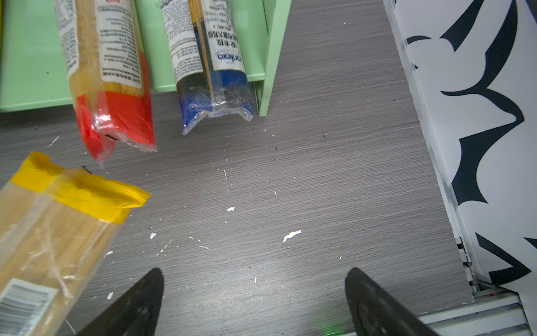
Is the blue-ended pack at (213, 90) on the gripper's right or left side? left
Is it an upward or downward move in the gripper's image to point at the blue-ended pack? up
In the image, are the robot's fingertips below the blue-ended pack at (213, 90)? yes
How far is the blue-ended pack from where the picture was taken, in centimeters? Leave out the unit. 19.2
